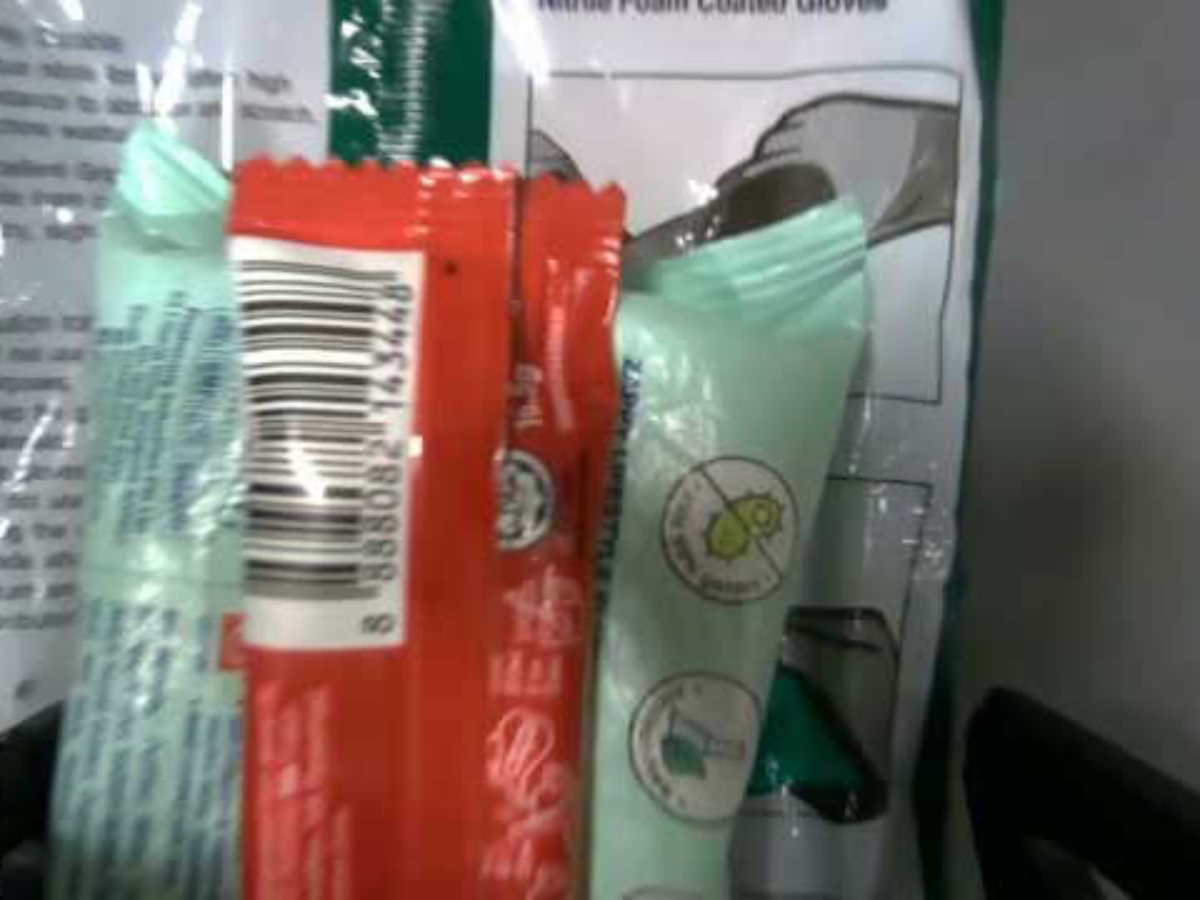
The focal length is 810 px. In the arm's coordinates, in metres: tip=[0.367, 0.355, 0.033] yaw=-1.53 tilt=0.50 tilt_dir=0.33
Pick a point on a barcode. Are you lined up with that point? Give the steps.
Barcode: at (328, 301)
Where the gripper would land: (535, 738)
Offset right in the picture ~ -0.012 m
Offset up in the picture ~ 0.046 m
Picture right, in the arm's axes = (cos(yaw), sin(yaw)) = (cos(-1.53), sin(-1.53)) = (0.041, -0.999)
Picture up, in the arm's axes = (-sin(yaw), cos(yaw)) = (0.999, 0.041)
Move = offset right * picture right + offset up * picture up = -0.012 * (0.041, -0.999) + 0.046 * (0.999, 0.041) = (0.045, 0.014) m
New position = tip + move = (0.367, 0.355) + (0.045, 0.014) = (0.412, 0.369) m
Length of the move = sqrt(0.045**2 + 0.014**2) = 0.047 m
Lined up (within 0.02 m)? 0.047 >= 0.02, so no
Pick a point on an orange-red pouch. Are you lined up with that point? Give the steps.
Orange-red pouch: at (373, 248)
Where the gripper would land: (535, 738)
Offset right in the picture ~ -0.009 m
Offset up in the picture ~ 0.049 m
Picture right, in the arm's axes = (cos(yaw), sin(yaw)) = (cos(-1.53), sin(-1.53)) = (0.041, -0.999)
Picture up, in the arm's axes = (-sin(yaw), cos(yaw)) = (0.999, 0.041)
Move = offset right * picture right + offset up * picture up = -0.009 * (0.041, -0.999) + 0.049 * (0.999, 0.041) = (0.049, 0.011) m
New position = tip + move = (0.367, 0.355) + (0.049, 0.011) = (0.416, 0.366) m
Length of the move = sqrt(0.049**2 + 0.011**2) = 0.050 m
Lined up (within 0.02 m)? 0.050 >= 0.02, so no
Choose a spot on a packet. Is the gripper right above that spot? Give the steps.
Packet: at (738, 336)
Where the gripper would land: (535, 738)
Offset right in the picture ~ 0.021 m
Offset up in the picture ~ 0.044 m
Picture right, in the arm's axes = (cos(yaw), sin(yaw)) = (cos(-1.53), sin(-1.53)) = (0.041, -0.999)
Picture up, in the arm's axes = (-sin(yaw), cos(yaw)) = (0.999, 0.041)
Move = offset right * picture right + offset up * picture up = 0.021 * (0.041, -0.999) + 0.044 * (0.999, 0.041) = (0.045, -0.019) m
New position = tip + move = (0.367, 0.355) + (0.045, -0.019) = (0.412, 0.336) m
Length of the move = sqrt(0.045**2 + (-0.019)**2) = 0.049 m
Lined up (within 0.02 m)? 0.049 >= 0.02, so no
